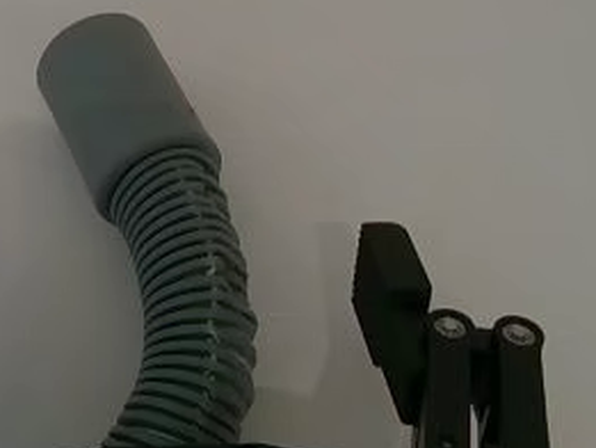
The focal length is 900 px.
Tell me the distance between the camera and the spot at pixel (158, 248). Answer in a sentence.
The range from the camera to the spot at pixel (158, 248) is 0.163 m.
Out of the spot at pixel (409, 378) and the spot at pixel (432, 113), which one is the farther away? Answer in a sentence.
Between the spot at pixel (409, 378) and the spot at pixel (432, 113), the one lying at greater depth is the spot at pixel (432, 113).
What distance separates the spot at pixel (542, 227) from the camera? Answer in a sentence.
Measured from the camera, the spot at pixel (542, 227) is 0.215 m away.
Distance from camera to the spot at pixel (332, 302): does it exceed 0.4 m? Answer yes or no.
no
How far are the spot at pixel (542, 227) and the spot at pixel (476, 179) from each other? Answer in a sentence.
The direct distance between the spot at pixel (542, 227) and the spot at pixel (476, 179) works out to 0.018 m.
